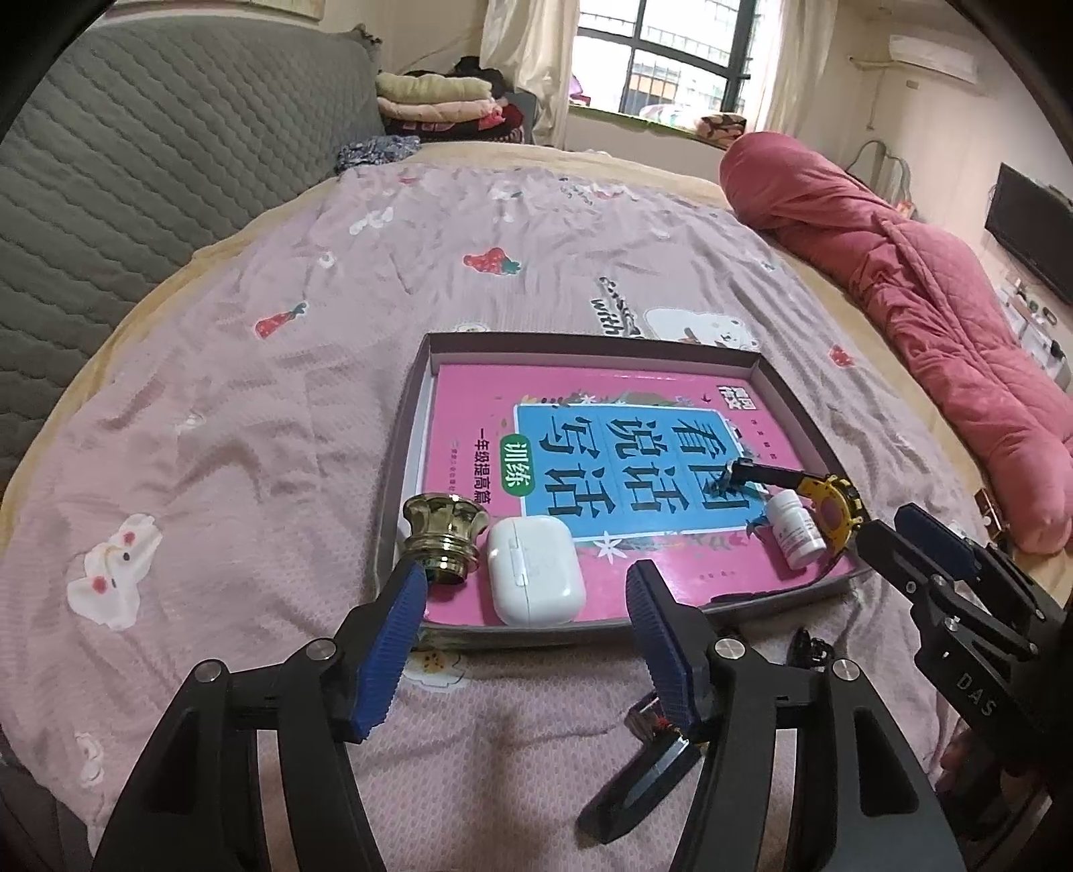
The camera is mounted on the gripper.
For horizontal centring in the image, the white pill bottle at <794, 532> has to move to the left.
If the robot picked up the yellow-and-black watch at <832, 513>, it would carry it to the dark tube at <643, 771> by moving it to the left in the frame.
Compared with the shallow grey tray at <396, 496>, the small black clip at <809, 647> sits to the right in the photo.
